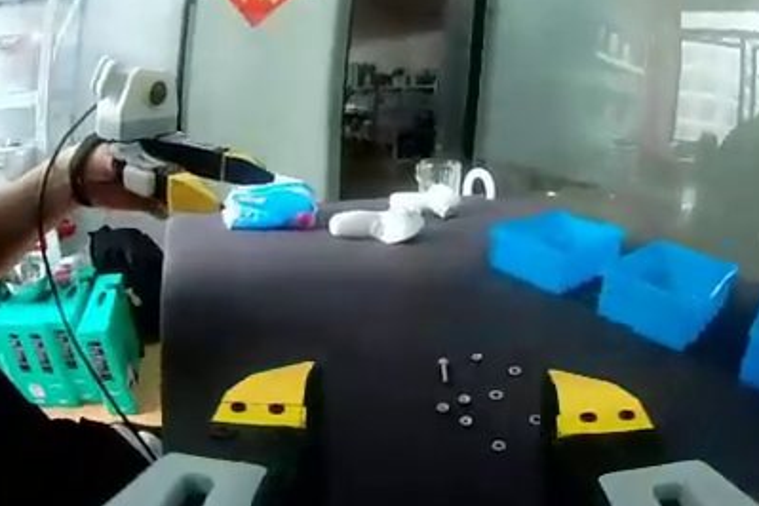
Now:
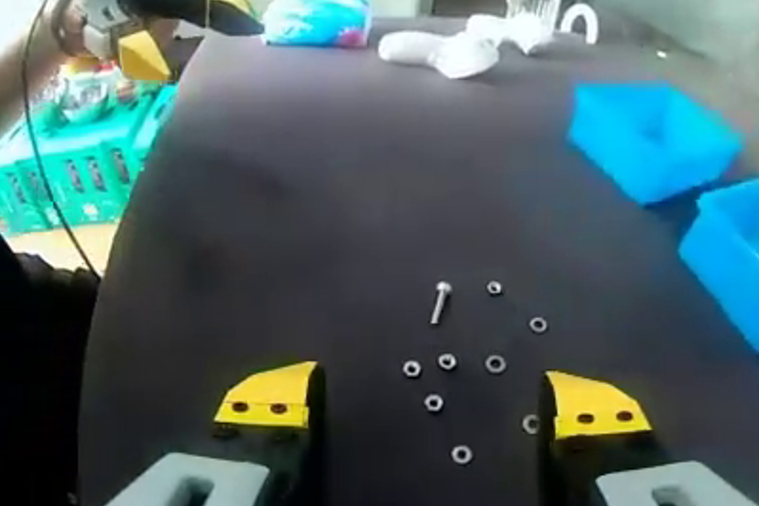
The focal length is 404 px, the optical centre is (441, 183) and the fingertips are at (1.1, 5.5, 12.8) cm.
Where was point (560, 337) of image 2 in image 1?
[533, 375]
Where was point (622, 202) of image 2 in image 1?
[546, 296]
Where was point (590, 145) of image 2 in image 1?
[511, 265]
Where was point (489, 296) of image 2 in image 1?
[475, 362]
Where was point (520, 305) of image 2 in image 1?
[498, 361]
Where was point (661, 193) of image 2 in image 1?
[573, 281]
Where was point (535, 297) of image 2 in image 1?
[506, 357]
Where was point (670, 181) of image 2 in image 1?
[578, 271]
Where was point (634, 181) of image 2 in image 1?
[550, 280]
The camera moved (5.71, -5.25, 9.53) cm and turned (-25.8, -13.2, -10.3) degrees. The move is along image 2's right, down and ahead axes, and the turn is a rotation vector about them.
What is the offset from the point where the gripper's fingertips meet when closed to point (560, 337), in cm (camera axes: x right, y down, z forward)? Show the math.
Same point in image 1: (533, 375)
Lens distortion: too large to triangulate
Depth by eye ≈ 20.2 cm
Right of the camera ≈ 6.5 cm
Down from the camera ≈ 8.4 cm
Offset = (right, down, depth) - fingertips = (6.5, 8.4, 20.2) - (1.1, 5.5, 12.8) = (5.4, 2.9, 7.4) cm
Between the fingers? no
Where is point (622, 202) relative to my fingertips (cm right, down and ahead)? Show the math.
Same point in image 1: (546, 296)
Lens distortion: too large to triangulate
Depth by eye ≈ 30.8 cm
Right of the camera ≈ 15.0 cm
Down from the camera ≈ 1.6 cm
Offset = (right, down, depth) - fingertips = (15.0, 1.6, 30.8) - (1.1, 5.5, 12.8) = (13.9, -3.9, 18.0) cm
Between the fingers? no
